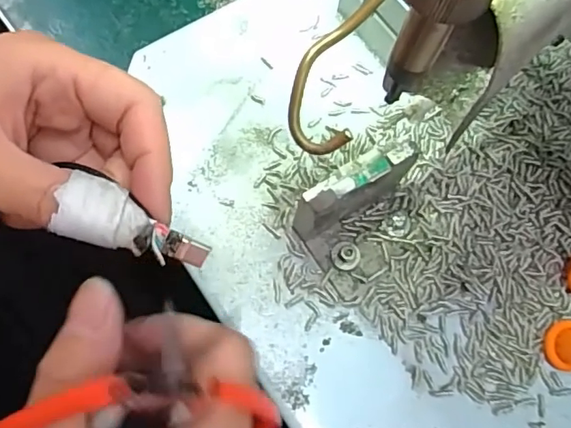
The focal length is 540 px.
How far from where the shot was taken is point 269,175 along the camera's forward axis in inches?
9.60

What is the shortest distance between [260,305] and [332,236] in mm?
43

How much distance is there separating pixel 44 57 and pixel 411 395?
0.18 meters

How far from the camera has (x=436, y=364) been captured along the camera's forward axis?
222mm

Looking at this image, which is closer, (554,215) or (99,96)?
(99,96)

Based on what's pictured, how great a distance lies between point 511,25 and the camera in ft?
0.45

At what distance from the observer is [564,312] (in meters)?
0.23

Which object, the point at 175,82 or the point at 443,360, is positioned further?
the point at 175,82

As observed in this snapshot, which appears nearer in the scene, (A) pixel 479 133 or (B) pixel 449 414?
(B) pixel 449 414

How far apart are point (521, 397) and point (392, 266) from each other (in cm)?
7.2

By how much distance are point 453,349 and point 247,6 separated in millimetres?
190

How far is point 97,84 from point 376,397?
0.16 meters

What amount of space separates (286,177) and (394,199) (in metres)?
0.05

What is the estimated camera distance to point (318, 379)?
21.6 cm

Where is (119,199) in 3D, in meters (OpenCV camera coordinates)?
(-0.050, -0.004, 0.162)

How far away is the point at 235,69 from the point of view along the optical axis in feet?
0.85

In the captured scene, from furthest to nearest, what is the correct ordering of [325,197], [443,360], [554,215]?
[554,215] > [443,360] > [325,197]

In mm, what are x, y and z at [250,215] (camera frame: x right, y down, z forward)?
(-15, 0, 237)

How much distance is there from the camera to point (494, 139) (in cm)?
25.7

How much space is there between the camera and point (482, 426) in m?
0.22

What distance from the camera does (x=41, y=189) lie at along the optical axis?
157 millimetres

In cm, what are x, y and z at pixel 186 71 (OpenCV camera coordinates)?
(-4.8, -6.9, 25.8)

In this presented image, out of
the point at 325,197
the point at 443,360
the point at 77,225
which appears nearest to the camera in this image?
the point at 77,225
